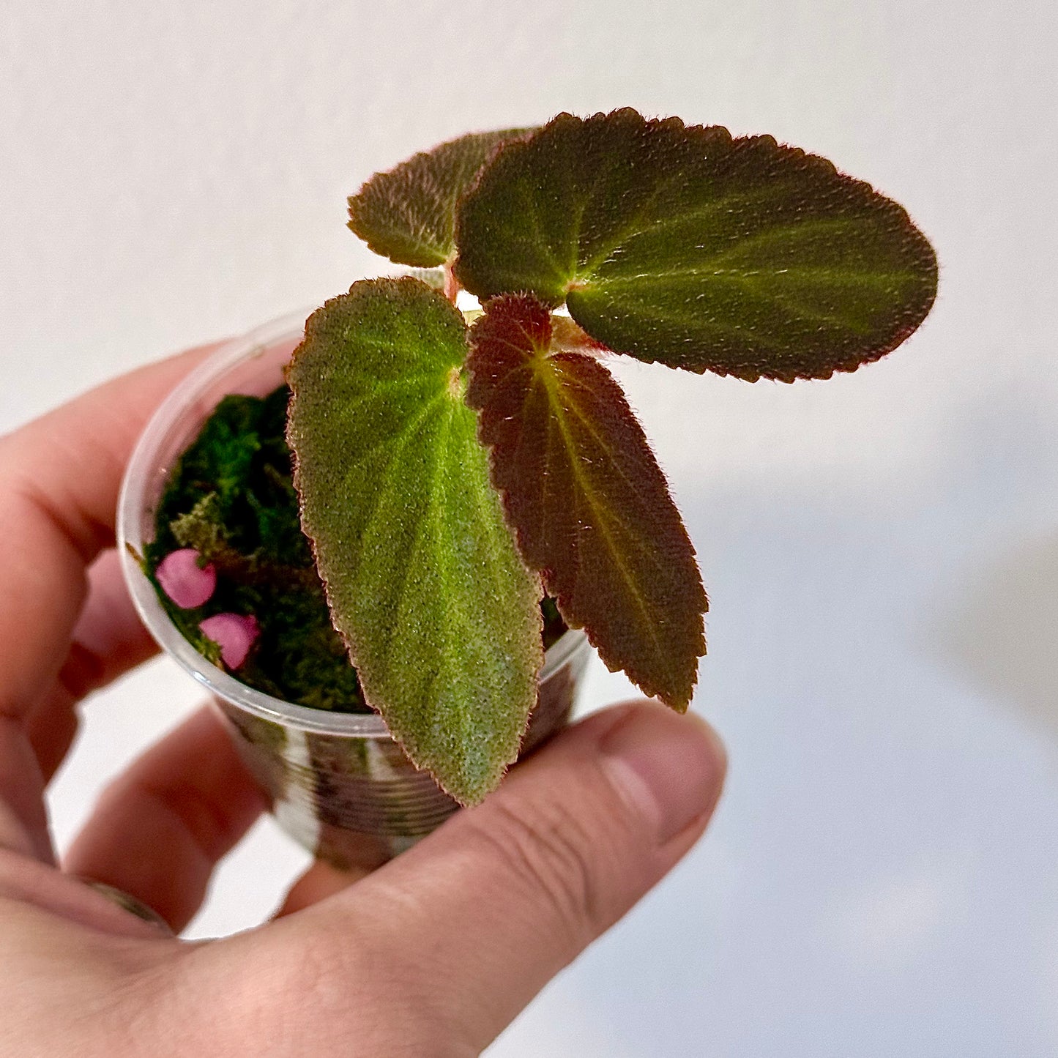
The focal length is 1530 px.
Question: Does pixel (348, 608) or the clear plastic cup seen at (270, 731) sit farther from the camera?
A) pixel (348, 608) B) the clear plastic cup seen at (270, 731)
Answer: B) the clear plastic cup seen at (270, 731)

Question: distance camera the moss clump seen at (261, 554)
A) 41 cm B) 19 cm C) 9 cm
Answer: B) 19 cm

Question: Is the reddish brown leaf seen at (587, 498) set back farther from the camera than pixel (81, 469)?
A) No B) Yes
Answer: A) No

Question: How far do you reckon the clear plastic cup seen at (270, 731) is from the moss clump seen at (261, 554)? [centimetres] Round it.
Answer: 2 cm

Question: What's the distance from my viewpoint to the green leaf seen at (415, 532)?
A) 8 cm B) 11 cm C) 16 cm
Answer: C) 16 cm

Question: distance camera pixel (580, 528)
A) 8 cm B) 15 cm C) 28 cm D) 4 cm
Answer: B) 15 cm

